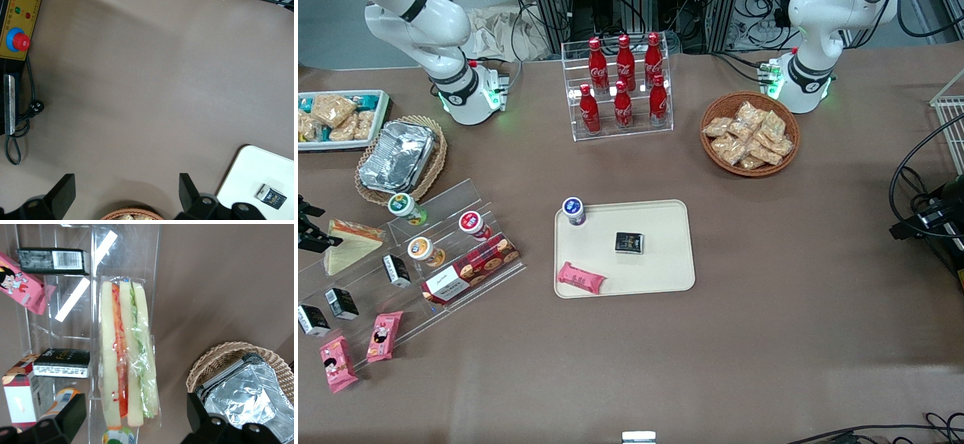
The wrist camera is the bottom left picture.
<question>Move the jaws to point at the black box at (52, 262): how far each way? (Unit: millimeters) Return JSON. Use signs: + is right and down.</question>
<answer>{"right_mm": -103, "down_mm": -131}</answer>
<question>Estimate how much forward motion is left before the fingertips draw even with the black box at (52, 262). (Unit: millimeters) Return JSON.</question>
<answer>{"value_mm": 67}</answer>
